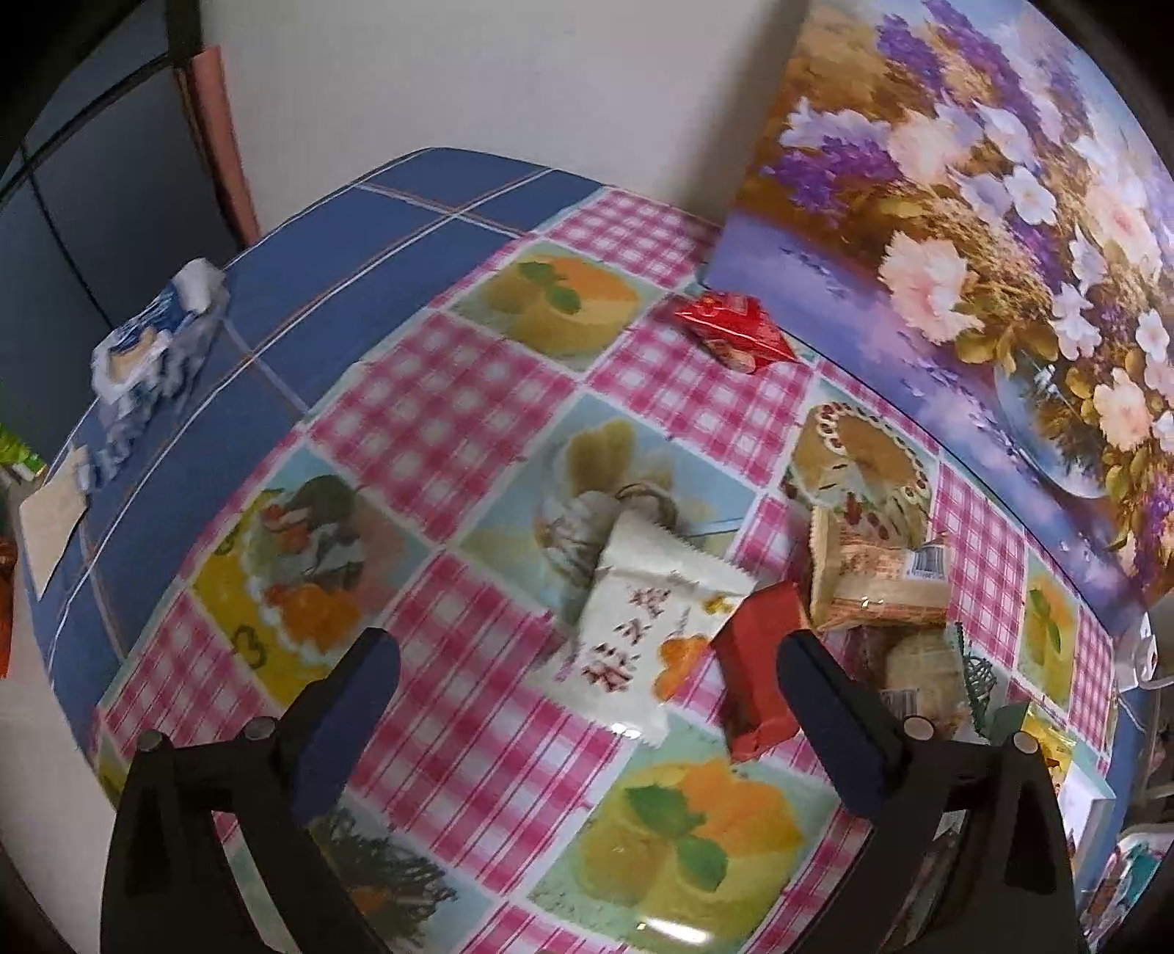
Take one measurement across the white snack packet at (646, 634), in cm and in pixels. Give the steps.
Physical size ≈ 5.2 cm
Edges: (587, 600), (695, 663)
Size in the image = √((695 - 587)² + (663 - 600)²) = 125 px
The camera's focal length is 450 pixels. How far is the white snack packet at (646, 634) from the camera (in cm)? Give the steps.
Depth = focal length · physical size / size in the image = 450 · 5.2 / 125 = 18.7 cm
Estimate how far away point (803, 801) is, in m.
0.167
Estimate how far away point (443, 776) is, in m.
0.166
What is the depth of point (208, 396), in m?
0.244
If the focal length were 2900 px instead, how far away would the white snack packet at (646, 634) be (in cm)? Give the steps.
Depth = focal length · physical size / size in the image = 2900 · 5.2 / 125 = 120.6 cm
